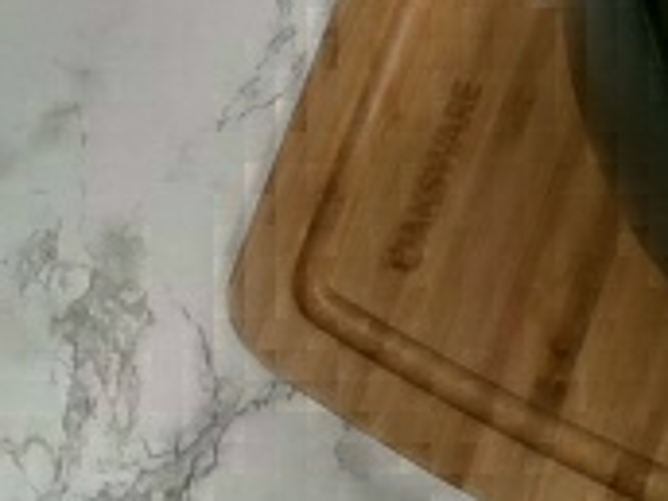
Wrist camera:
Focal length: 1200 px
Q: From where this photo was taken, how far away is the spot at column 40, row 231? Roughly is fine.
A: About 33 centimetres
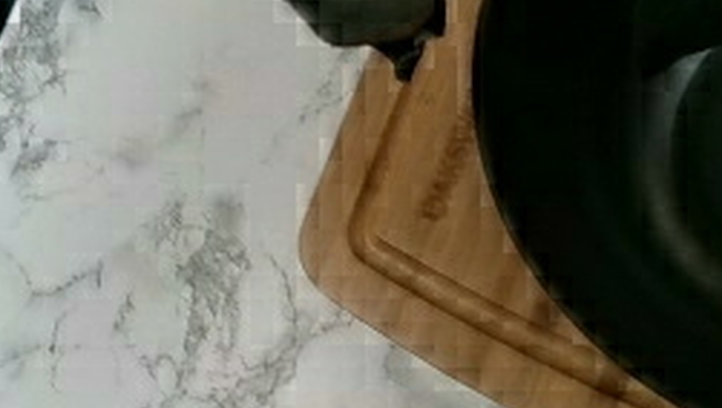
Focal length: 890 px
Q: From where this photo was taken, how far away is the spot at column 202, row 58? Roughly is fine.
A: About 34 centimetres
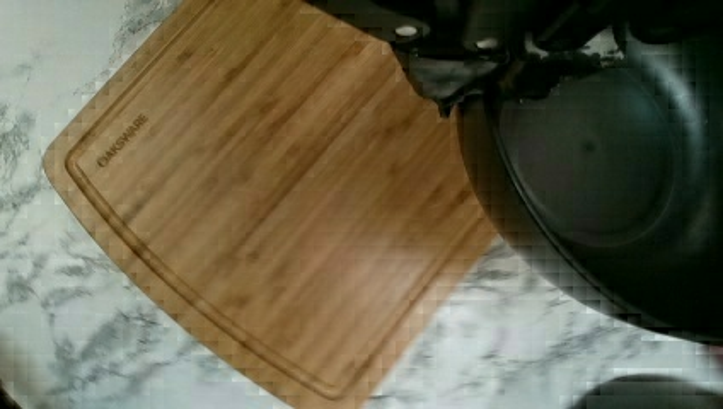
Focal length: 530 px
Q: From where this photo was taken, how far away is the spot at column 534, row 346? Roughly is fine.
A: About 39 centimetres
